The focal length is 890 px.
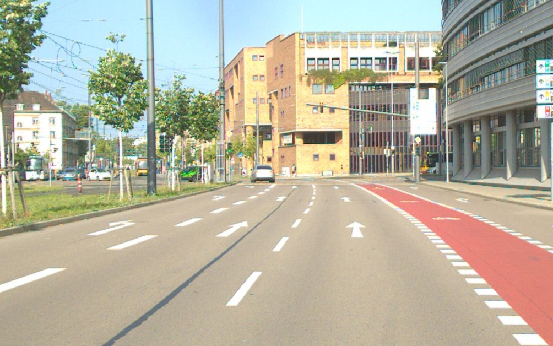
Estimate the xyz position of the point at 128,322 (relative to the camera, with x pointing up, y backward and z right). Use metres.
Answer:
(-1.36, -8.76, -1.40)

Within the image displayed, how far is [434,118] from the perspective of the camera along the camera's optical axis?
7593 centimetres

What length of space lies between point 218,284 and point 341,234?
7473 millimetres

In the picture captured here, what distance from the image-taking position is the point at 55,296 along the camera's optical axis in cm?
1047

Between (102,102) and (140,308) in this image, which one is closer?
(140,308)

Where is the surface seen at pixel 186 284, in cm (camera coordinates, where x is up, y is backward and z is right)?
(-134, -1146, -113)

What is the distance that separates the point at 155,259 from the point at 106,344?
6.51m

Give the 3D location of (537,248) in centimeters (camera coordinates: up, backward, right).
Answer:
(-130, -1571, 471)

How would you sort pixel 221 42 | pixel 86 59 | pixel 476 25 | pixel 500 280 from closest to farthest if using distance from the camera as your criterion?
pixel 500 280, pixel 86 59, pixel 476 25, pixel 221 42

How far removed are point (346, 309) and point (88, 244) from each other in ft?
27.8

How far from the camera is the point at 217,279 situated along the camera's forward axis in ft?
38.7

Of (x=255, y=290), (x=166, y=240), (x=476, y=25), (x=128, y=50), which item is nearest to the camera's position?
(x=255, y=290)

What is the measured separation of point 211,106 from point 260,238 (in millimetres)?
39882

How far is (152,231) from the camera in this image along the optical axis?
19668 millimetres

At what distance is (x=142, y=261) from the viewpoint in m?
13.9

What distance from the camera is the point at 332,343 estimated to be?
24.8ft

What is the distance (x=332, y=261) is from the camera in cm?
1370

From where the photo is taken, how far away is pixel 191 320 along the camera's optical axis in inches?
347

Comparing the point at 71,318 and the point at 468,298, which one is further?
the point at 468,298

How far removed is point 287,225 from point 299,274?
9.69 metres

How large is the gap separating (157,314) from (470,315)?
316 centimetres

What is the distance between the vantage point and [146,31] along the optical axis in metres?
38.1

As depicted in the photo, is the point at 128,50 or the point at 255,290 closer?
the point at 255,290
